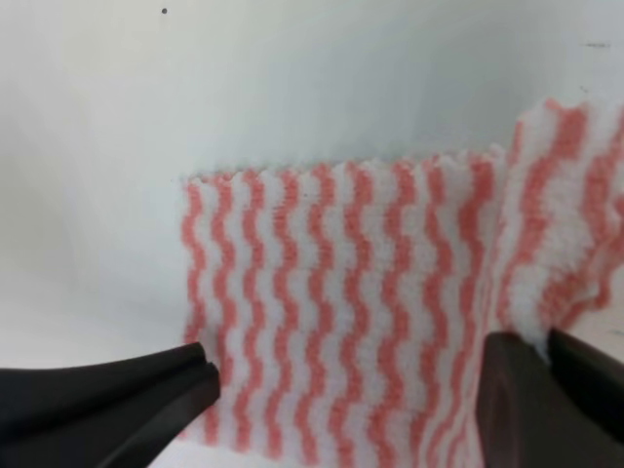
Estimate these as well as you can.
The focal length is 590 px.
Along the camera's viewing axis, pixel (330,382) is 170 mm out.
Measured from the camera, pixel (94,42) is 254 mm away.
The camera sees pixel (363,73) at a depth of 196 mm.
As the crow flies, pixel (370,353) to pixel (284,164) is 78 mm.
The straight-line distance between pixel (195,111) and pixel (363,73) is 69 mm.
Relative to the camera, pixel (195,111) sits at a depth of 228 mm.
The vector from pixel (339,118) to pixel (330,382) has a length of 88 mm.
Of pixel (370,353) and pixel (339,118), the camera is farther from pixel (339,118).
